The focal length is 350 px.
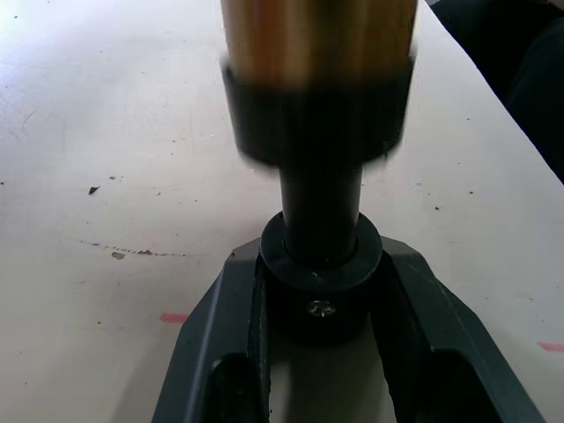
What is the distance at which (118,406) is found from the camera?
3.06 inches

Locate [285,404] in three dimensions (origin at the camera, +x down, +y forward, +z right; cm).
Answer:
(4.4, 8.0, 0.1)

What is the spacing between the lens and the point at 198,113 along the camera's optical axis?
16.1 centimetres

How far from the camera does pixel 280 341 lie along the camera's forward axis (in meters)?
0.088

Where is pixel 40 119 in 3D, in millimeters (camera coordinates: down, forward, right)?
(-44, 160, -113)

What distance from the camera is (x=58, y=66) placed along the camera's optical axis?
0.630 feet

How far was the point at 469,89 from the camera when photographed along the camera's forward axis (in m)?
0.186

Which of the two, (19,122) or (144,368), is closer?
(144,368)

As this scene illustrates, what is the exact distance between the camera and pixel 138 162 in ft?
0.452

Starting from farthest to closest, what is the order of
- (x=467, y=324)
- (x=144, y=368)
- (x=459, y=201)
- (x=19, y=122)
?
1. (x=19, y=122)
2. (x=459, y=201)
3. (x=144, y=368)
4. (x=467, y=324)

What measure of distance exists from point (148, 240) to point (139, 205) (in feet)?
0.055

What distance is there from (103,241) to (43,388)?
4.5 cm

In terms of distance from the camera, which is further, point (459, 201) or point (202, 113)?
point (202, 113)

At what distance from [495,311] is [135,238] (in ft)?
0.359

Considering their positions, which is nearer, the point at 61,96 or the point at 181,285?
the point at 181,285

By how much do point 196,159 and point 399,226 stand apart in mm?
81

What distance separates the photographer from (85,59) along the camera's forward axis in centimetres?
19.8

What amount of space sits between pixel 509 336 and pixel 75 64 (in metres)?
0.236

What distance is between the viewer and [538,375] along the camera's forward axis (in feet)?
0.269

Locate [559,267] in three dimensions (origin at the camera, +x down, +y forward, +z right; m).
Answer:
(0.016, 0.105, 0.086)

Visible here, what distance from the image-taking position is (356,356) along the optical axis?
0.087 meters

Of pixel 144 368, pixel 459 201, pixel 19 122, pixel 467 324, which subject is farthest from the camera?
pixel 19 122

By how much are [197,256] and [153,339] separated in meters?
0.027
